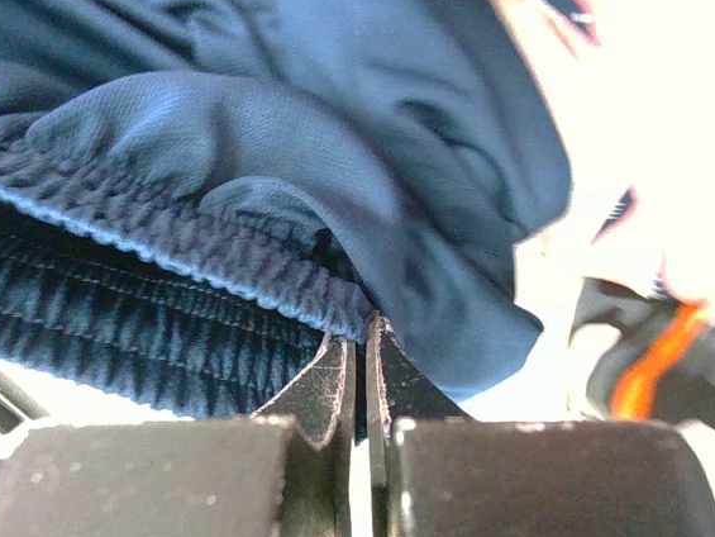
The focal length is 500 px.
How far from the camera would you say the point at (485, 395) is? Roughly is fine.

Around 28 centimeters.

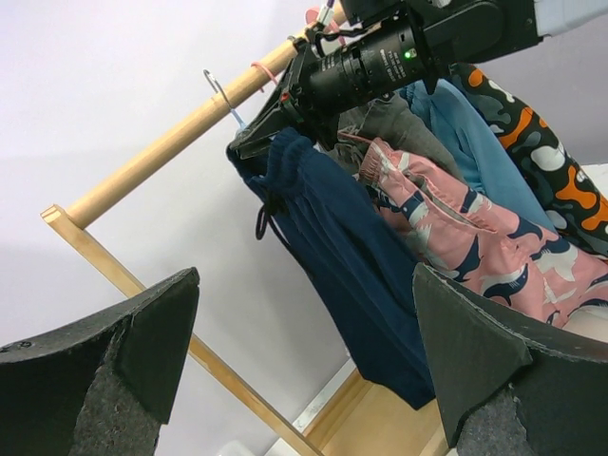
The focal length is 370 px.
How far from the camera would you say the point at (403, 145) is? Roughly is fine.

Around 40 centimeters.

